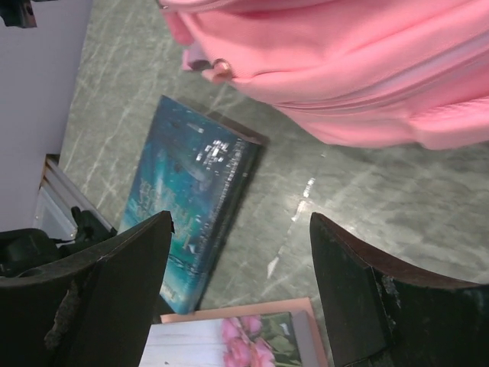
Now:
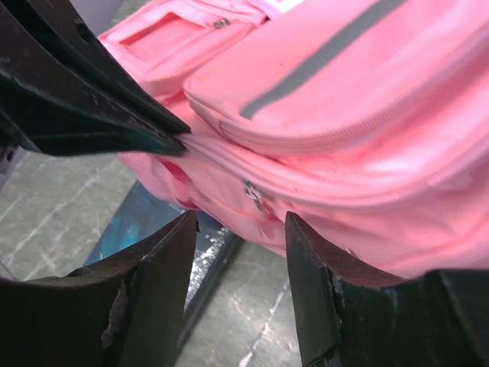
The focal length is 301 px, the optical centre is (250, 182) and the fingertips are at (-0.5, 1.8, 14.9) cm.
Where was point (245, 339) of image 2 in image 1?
[271, 246]
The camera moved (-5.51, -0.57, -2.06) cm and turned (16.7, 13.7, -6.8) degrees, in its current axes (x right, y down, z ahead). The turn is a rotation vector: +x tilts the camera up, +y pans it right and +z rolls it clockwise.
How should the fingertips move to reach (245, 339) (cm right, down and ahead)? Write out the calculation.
Same point in image 1: (271, 246)
Lens distortion: small
Corrected for the turn = (271, 246) rotated by (-16.7, -13.7, 6.8) degrees = (182, 347)
Shift in x = 182 − 245 = -63 px
Pixels from centre = 182 − 250 = -68 px
Depth = (focal length × move right − pixels from centre × move ahead) / shift = (301 × (-5.51) − (-68) × (-2.06)) / (-63) = (-1658.51 − 140.08) / (-63) = -1798.59 / (-63) = 28.5 cm
Right of the camera ≈ -0.5 cm
Down from the camera ≈ 15.0 cm
From the fingertips = (right, down, depth) − fingertips = (-0.5, 15.0, 28.5) − (-0.5, 1.8, 14.9) = (0.0, 13.2, 13.6) cm
Between the fingers? no
